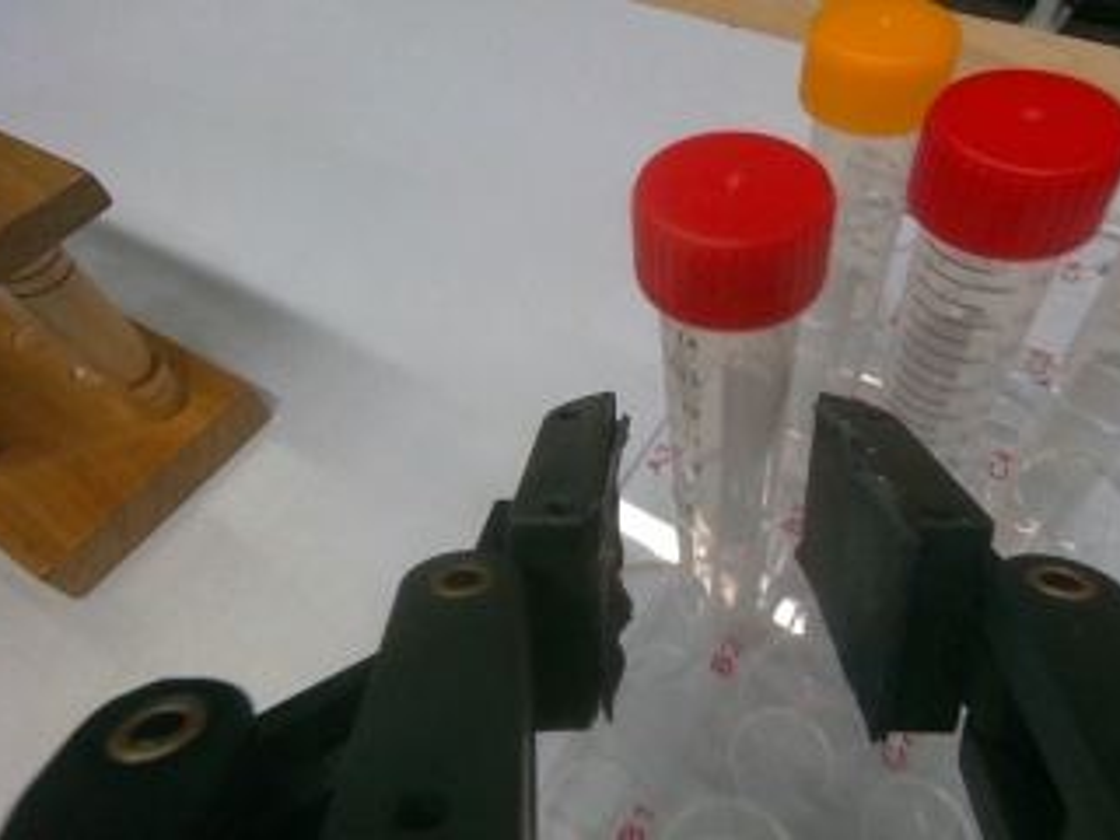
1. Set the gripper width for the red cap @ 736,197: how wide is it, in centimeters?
roughly 1.9 centimeters
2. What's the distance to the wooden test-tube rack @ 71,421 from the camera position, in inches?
roughly 8.2 inches
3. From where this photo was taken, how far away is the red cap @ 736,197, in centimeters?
roughly 7.4 centimeters
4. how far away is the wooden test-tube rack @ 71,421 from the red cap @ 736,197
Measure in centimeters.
roughly 21.5 centimeters
